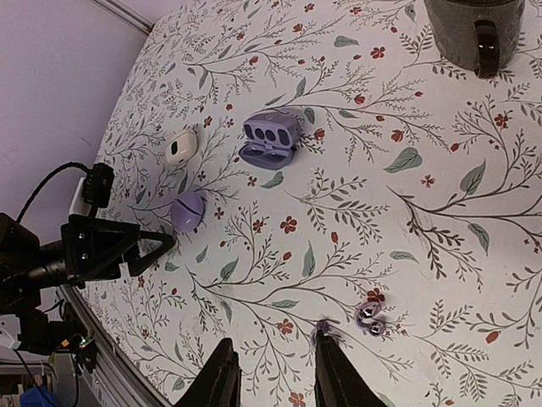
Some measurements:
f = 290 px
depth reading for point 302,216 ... 26.7 centimetres
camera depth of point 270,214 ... 28.7 centimetres
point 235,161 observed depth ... 33.2 centimetres
